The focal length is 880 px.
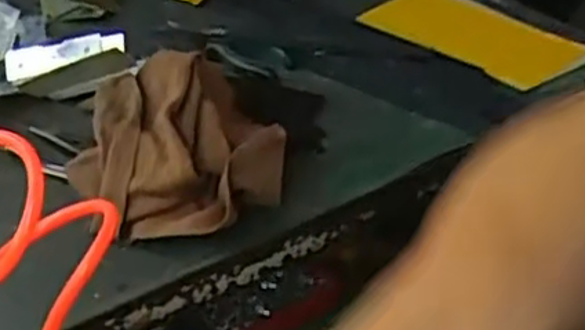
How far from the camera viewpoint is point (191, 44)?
94.9cm

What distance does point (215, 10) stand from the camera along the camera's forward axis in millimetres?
1038

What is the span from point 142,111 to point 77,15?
0.333 m

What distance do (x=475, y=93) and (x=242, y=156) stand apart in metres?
0.299

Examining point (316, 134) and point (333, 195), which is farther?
point (316, 134)

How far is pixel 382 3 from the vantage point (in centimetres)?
104.4

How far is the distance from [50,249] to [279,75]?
35.8 centimetres

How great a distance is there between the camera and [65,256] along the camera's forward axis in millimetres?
635

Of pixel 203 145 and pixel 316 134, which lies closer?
pixel 203 145

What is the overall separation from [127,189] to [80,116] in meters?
0.191

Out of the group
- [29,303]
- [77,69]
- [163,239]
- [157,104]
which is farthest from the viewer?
[77,69]

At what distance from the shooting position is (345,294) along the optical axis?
3.717 feet

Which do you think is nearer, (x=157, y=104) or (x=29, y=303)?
(x=29, y=303)

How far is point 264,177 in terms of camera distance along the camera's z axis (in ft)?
2.387

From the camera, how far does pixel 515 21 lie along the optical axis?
105.1 cm

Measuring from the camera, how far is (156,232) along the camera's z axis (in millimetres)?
693

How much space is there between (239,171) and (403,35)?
0.357 m

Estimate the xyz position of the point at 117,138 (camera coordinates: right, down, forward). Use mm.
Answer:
(-146, -22, 722)

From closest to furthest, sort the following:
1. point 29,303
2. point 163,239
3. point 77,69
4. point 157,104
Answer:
point 29,303 → point 163,239 → point 157,104 → point 77,69

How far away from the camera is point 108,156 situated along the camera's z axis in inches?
28.44

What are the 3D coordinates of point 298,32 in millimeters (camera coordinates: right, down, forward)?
(6, -145, 963)

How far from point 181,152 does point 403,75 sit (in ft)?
0.980

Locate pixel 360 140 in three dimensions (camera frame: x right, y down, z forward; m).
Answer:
(0.062, -0.023, 0.836)
